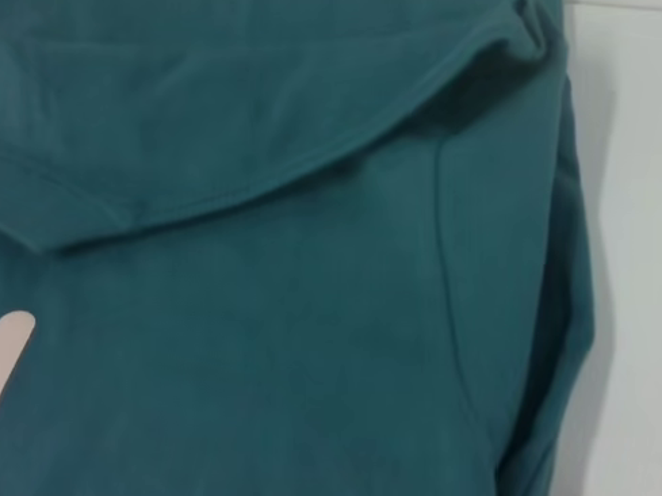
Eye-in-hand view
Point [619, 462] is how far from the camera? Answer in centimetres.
22.2 centimetres
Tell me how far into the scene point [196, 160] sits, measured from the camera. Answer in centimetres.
28.7 centimetres
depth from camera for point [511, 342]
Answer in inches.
9.1 inches
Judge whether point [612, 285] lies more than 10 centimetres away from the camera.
Yes
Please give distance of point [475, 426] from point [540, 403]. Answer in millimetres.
20 millimetres
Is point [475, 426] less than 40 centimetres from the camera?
Yes
